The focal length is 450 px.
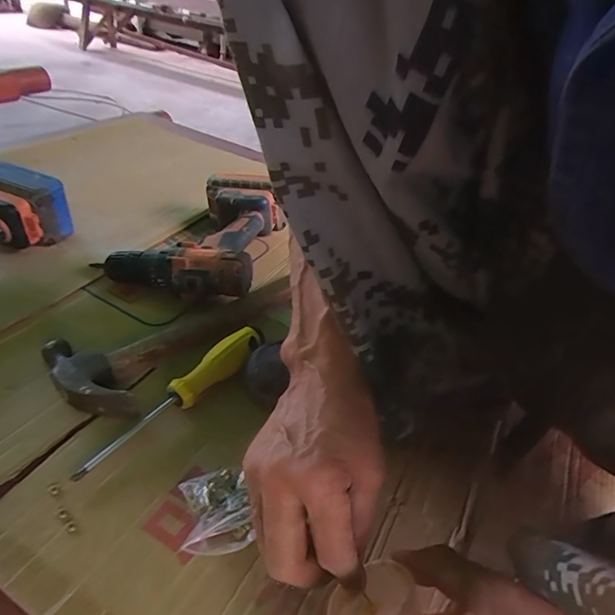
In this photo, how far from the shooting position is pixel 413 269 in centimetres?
26.4

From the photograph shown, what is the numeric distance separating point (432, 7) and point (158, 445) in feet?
1.171

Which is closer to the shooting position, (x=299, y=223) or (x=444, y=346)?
(x=299, y=223)

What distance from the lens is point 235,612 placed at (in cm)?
29.2

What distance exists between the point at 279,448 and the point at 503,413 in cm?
28.5

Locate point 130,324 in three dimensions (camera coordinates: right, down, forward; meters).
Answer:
(-0.199, 0.019, 0.508)

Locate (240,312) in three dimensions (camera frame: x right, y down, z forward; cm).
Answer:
(-7.7, 0.6, 51.8)

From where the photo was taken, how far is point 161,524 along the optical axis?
13.03 inches

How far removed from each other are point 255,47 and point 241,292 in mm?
352

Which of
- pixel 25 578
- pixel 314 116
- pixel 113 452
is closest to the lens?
pixel 314 116

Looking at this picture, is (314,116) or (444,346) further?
(444,346)

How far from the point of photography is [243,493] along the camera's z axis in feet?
1.136

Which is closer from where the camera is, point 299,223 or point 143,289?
point 299,223

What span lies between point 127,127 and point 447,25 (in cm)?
95.4

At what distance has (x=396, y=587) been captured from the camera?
10.56 inches

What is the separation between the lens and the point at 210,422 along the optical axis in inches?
15.76

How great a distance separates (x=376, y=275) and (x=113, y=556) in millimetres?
260

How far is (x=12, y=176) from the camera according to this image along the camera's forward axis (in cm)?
54.3

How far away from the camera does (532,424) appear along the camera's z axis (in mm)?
286

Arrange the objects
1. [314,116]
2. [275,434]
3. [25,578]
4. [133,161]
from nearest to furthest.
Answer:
[314,116] < [275,434] < [25,578] < [133,161]

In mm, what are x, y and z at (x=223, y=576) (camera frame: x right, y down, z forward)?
(-58, 184, 309)

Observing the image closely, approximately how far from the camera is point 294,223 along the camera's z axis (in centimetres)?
23.2

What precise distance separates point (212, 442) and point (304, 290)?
168 mm
